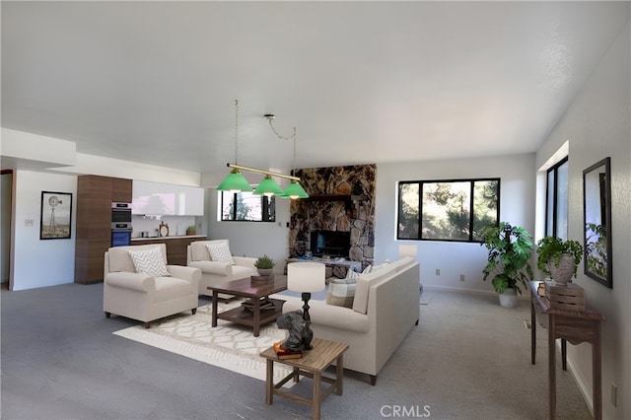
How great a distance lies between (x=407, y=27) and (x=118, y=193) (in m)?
6.68

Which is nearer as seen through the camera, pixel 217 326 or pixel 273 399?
pixel 273 399

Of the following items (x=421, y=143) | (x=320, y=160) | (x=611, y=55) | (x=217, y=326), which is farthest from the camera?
(x=320, y=160)

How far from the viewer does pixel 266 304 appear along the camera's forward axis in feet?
14.3

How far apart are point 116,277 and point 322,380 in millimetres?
3029

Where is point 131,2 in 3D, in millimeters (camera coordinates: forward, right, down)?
(1872, -1023, -1155)

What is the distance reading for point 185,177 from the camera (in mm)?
8734

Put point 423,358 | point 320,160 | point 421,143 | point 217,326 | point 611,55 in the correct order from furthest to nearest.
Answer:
point 320,160, point 421,143, point 217,326, point 423,358, point 611,55

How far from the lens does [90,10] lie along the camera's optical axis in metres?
1.96

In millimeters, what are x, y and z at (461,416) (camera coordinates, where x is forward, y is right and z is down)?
(2338, 1018, 1436)

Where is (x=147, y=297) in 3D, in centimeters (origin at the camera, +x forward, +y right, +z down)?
(395, -197, 102)

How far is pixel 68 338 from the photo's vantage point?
3609 millimetres

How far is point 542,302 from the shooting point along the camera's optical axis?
239 centimetres

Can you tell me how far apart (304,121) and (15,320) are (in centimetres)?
434

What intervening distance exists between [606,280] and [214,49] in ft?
10.1

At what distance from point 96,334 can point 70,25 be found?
10.4 ft

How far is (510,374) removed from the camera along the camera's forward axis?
298 cm

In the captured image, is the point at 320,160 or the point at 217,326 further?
the point at 320,160

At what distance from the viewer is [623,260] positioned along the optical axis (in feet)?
6.52

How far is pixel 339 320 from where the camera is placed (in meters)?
2.81

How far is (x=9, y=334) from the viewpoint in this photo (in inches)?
145

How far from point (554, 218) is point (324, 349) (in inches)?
164

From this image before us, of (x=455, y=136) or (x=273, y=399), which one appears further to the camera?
(x=455, y=136)
